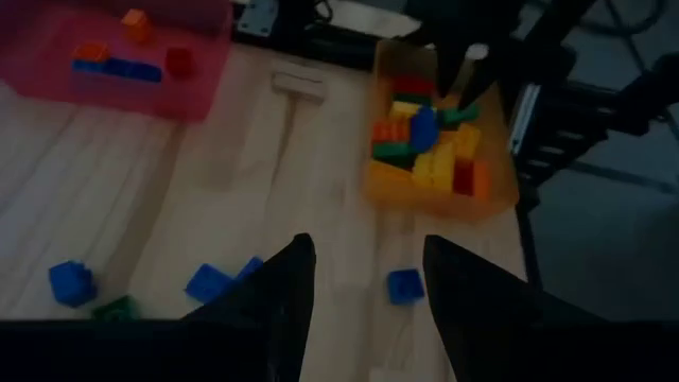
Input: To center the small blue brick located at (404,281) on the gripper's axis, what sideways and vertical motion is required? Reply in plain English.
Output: The gripper should go 5.7 cm right and 16.0 cm down.
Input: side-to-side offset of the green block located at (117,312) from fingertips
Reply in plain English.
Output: Probably 21.3 cm left.
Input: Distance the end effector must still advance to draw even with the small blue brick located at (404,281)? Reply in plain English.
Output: Approximately 22.1 cm.
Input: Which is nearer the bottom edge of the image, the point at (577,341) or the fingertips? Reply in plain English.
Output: The point at (577,341) is closer to the bottom edge than the fingertips.
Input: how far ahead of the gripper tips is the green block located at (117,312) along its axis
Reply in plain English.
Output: 15.4 cm along the approach axis.
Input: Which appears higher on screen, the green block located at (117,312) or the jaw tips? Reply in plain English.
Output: In the picture, the jaw tips appear higher than the green block located at (117,312).
